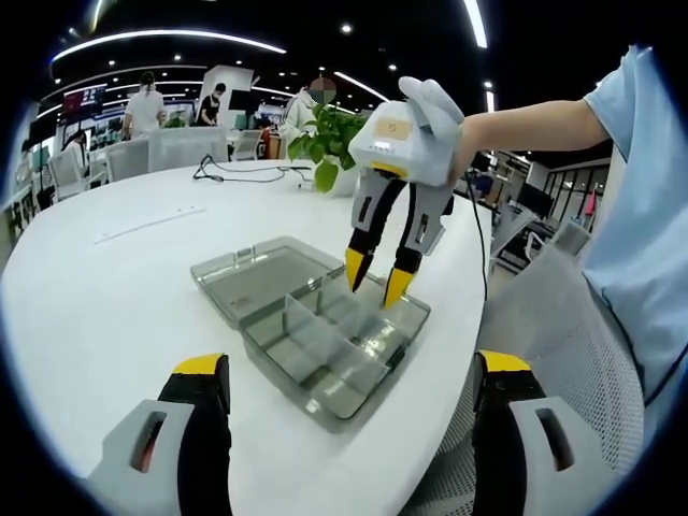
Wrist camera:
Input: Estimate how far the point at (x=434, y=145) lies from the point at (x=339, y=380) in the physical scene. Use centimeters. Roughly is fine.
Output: 21
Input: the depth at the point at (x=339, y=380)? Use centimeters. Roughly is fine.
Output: 19
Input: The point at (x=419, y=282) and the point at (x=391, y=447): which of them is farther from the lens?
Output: point at (x=419, y=282)
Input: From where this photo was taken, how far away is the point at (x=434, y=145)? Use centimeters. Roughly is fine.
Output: 13
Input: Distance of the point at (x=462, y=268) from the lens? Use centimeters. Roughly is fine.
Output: 46
